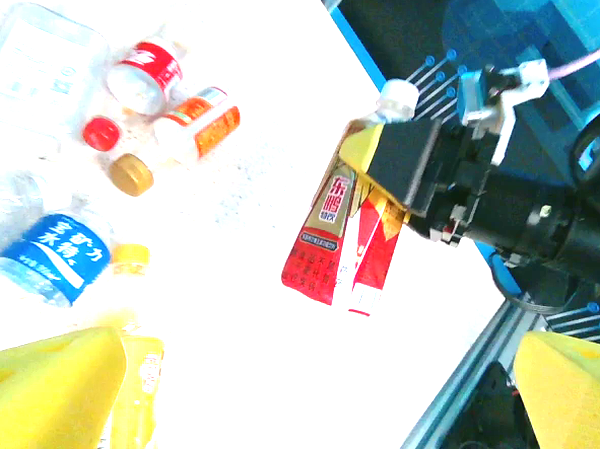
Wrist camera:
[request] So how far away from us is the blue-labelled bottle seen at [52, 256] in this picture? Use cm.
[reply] roughly 27.4 cm
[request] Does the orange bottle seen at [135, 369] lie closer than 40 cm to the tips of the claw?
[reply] yes
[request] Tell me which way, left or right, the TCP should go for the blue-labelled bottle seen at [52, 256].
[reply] left
